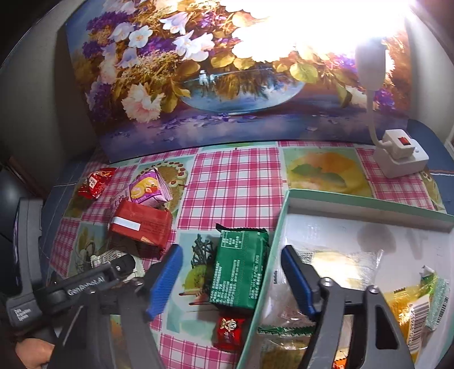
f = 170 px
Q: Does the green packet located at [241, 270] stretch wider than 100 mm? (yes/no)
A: no
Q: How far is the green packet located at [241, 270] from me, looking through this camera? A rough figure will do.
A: 14 cm
